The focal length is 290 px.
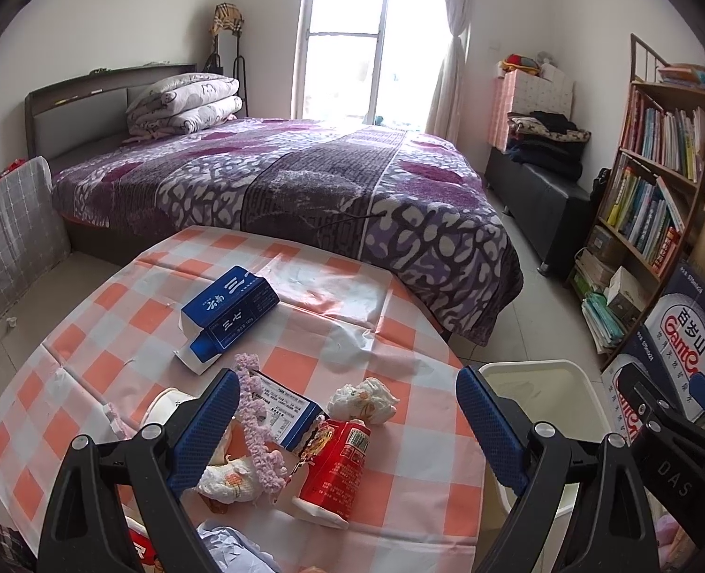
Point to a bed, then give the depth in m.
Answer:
(279, 180), 0.566 m

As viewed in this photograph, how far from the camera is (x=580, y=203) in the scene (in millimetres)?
839

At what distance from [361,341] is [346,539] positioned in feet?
0.742

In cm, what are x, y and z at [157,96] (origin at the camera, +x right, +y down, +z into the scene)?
(-107.0, -106.5, 106.4)

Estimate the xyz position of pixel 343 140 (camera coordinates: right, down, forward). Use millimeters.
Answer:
(-33, -565, 1019)

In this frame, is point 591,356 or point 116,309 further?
point 591,356

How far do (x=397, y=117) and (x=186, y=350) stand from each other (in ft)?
8.397

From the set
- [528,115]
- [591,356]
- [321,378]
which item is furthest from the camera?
[528,115]

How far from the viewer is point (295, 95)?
2.182m

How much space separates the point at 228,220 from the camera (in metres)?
0.573

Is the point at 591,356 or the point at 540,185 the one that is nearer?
the point at 591,356

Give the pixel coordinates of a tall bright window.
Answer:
(345,49)

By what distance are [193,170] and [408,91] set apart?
2165mm

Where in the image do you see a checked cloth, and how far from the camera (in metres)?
(120, 321), 0.322 metres

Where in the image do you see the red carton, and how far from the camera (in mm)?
(334,466), 193 mm

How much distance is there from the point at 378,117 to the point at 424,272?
229.2 cm

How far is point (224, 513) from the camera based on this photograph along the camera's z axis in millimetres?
174

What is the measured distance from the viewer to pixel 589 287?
0.827 metres

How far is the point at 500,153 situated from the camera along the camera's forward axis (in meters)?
1.750

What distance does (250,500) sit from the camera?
7.06 inches

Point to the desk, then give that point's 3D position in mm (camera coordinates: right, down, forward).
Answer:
[401,480], at (47, 180, 222)

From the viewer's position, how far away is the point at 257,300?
1.153 ft
